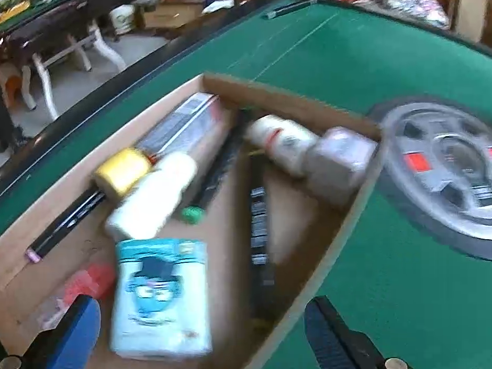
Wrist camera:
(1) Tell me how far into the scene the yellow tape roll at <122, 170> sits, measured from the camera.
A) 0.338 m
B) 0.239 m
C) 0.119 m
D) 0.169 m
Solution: B
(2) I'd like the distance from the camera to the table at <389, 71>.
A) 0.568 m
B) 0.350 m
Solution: B
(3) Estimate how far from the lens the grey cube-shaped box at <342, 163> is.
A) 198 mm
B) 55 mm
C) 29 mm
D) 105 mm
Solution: A
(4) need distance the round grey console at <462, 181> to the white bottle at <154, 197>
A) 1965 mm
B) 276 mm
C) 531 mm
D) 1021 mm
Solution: B
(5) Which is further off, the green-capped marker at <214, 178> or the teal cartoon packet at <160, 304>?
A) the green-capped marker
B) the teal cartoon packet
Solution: A
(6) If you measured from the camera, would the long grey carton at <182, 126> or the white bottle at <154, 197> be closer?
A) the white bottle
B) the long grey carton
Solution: A
